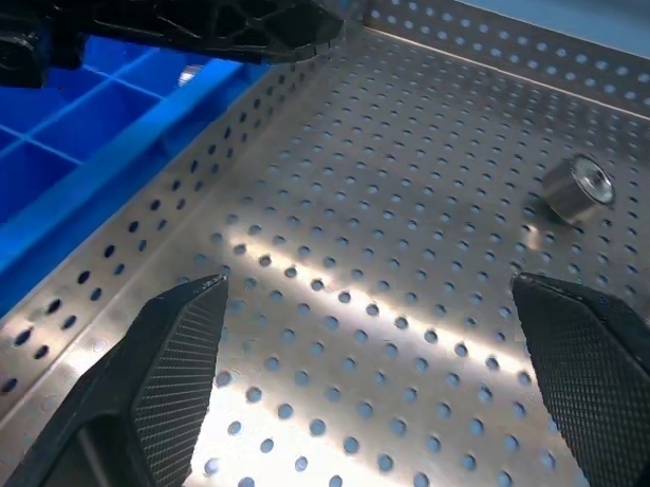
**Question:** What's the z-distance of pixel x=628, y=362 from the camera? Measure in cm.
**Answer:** Approximately 6.4 cm.

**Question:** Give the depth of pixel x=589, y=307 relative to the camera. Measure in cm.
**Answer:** Around 7.5 cm.

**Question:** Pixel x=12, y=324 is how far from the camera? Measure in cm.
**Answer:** I'd estimate 16.6 cm.

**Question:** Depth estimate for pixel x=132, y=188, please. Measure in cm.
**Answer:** 20.4 cm.

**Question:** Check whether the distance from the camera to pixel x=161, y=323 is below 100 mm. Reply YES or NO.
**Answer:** YES

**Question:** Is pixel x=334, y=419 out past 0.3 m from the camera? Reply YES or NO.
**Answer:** NO

